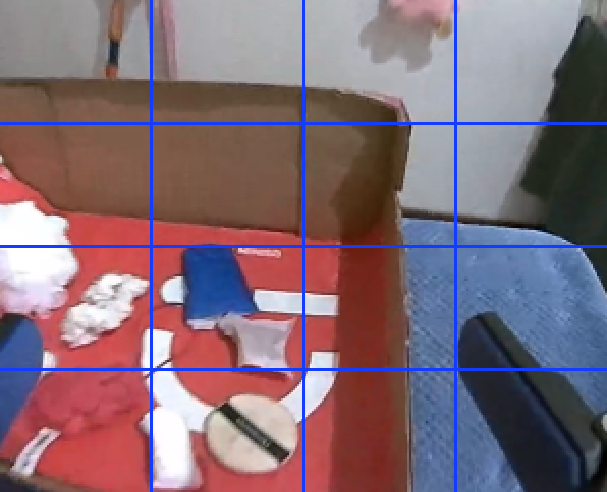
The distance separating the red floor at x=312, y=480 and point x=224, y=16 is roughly 48in.
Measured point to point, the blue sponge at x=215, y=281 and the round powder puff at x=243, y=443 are 5in apart.
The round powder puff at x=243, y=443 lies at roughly 11in from the camera.
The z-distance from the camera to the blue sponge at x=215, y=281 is 15in.
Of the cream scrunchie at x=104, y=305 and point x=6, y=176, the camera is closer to the cream scrunchie at x=104, y=305.
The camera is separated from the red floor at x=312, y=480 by 11in.
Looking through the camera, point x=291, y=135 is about 15in away.
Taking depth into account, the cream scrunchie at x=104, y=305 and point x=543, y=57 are 50in apart.
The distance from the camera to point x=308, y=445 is 12in.
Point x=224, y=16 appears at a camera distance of 48in.
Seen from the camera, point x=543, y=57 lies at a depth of 46in.
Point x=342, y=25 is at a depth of 47in.
